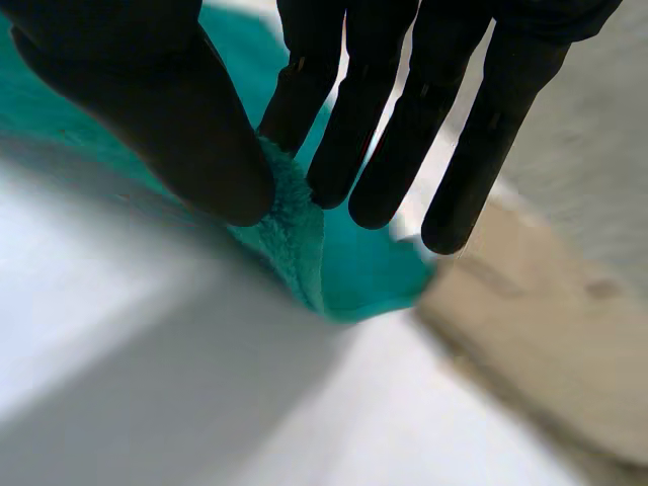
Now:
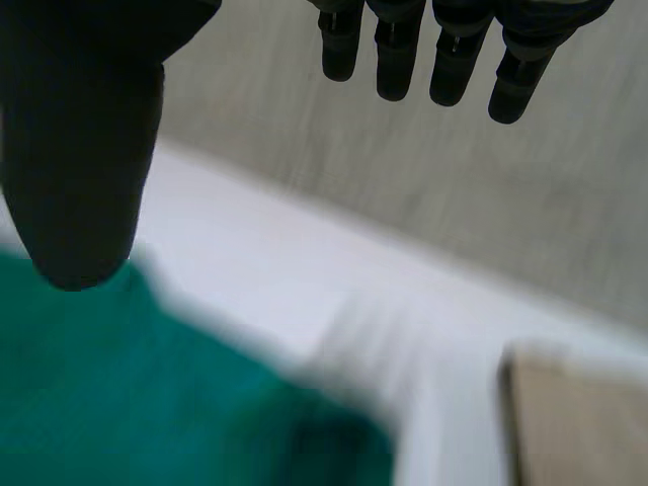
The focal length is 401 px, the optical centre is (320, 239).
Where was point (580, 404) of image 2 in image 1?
[527, 236]
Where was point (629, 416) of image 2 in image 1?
[563, 261]
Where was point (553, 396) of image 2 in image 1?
[506, 223]
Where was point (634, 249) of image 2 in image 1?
[642, 179]
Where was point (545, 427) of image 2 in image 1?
[488, 234]
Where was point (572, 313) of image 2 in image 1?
[554, 223]
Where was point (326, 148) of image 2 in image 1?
out of view
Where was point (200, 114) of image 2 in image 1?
out of view
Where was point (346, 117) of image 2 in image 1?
out of view
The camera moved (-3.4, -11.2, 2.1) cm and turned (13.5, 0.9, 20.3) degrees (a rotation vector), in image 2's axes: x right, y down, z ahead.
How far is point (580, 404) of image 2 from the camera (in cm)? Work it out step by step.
In image 1: (527, 236)
Lens distortion: small
Corrected for the turn = (527, 236) rotated by (-13.5, -0.9, -20.3) degrees = (523, 258)
Parallax in y = 258 - 404 = -146 px
Pixels from centre = 258 - 239 = 19 px
Depth = (focal length * move down - pixels from centre * move ahead) / parallax = (401 * (-11.2) - 19 * 2.1) / (-146) = (-4491.2 - 39.9) / (-146) = -4531.1 / (-146) = 31.0 cm
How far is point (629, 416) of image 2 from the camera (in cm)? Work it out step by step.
In image 1: (563, 261)
Lens distortion: small
Corrected for the turn = (563, 261) rotated by (-13.5, -0.9, -20.3) degrees = (567, 269)
Parallax in y = 269 - 416 = -147 px
Pixels from centre = 269 - 239 = 30 px
Depth = (focal length * move down - pixels from centre * move ahead) / parallax = (401 * (-11.2) - 30 * 2.1) / (-147) = (-4491.2 - 63) / (-147) = -4554.2 / (-147) = 31.0 cm
